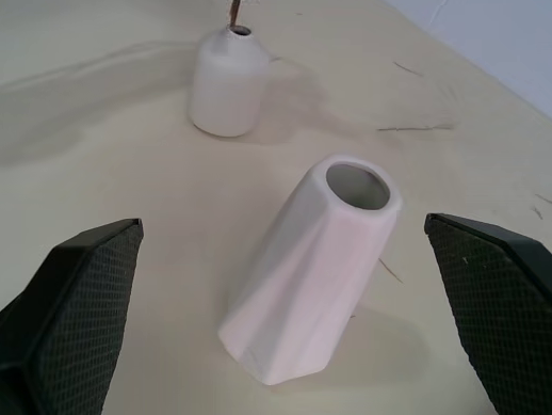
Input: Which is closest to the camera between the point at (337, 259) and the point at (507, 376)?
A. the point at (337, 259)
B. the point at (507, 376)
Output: B. the point at (507, 376)
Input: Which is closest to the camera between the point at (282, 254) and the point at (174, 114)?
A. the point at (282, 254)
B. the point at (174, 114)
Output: A. the point at (282, 254)
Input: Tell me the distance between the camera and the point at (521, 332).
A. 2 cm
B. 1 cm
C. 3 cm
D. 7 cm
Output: D. 7 cm
